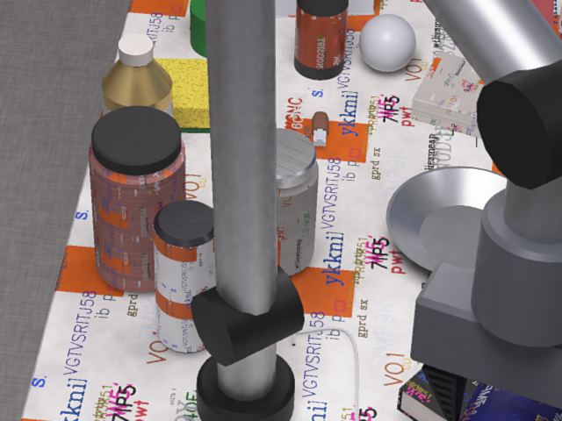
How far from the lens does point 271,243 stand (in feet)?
4.13

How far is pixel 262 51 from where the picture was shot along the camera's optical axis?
44.81 inches

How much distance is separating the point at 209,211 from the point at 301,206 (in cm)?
10.7

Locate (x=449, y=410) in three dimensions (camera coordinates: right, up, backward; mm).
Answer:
(103, -123, -1055)

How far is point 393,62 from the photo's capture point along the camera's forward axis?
168.3cm

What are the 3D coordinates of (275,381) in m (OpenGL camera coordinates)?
(-0.005, -0.136, -1.376)

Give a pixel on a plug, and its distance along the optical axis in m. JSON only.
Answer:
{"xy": [320, 128], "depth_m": 1.631}

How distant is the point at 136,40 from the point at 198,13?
0.670 ft

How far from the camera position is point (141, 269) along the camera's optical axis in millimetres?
1460

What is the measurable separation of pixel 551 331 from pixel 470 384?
1.463 ft

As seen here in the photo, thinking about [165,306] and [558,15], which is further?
[558,15]

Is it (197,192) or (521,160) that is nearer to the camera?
(521,160)

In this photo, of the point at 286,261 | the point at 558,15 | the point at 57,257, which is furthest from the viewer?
the point at 57,257

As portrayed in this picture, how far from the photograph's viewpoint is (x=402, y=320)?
1474 millimetres

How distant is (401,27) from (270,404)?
0.48 meters

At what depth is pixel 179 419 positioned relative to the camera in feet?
4.56

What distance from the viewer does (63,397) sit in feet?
4.60

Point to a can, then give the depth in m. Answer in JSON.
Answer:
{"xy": [182, 270], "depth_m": 1.366}

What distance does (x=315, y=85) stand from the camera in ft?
5.56
